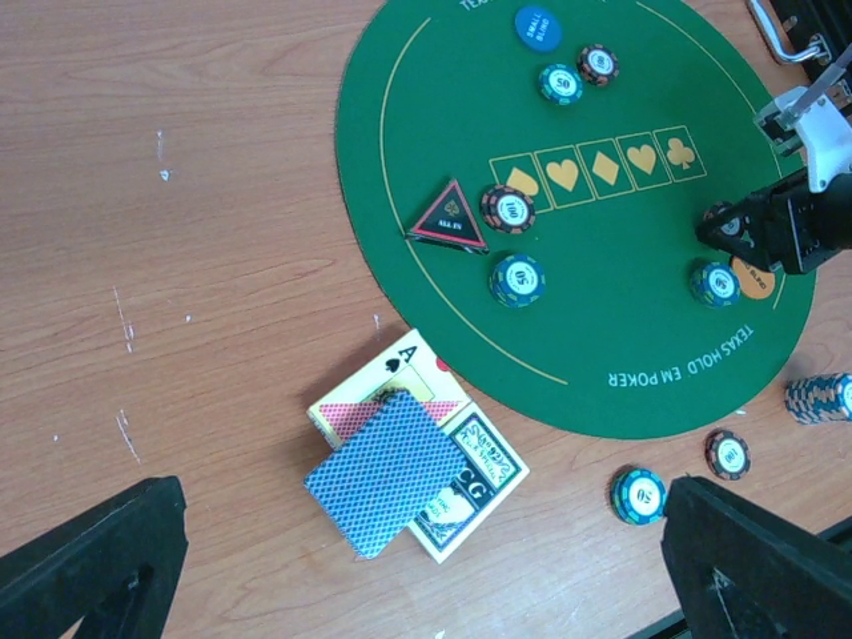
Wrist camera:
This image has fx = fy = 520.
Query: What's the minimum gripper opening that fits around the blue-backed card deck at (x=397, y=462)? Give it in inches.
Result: About 3.4 in.
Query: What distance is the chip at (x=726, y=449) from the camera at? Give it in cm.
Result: About 42.9 cm.
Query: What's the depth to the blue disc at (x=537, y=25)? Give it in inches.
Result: About 19.2 in.
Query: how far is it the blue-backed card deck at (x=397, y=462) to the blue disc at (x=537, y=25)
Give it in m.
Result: About 0.419 m.
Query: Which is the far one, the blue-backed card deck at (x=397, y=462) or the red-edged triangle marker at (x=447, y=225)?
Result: The red-edged triangle marker.
